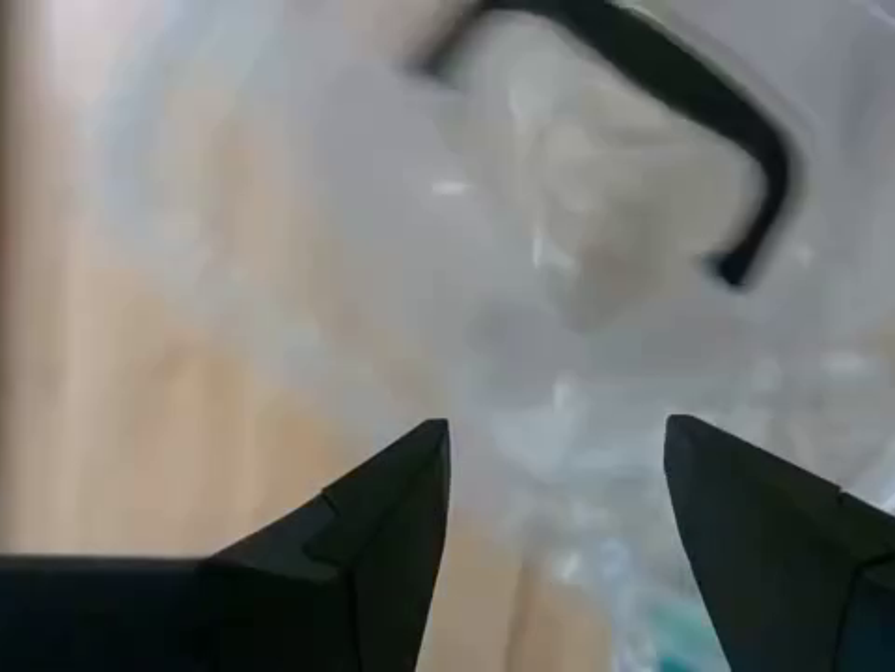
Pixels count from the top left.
Centering the claw on the black handle at (655,62) means moving it 68 millimeters to the right and 83 millimeters up.
Seen from the camera, the black handle at (655,62) lies at a depth of 299 millimeters.
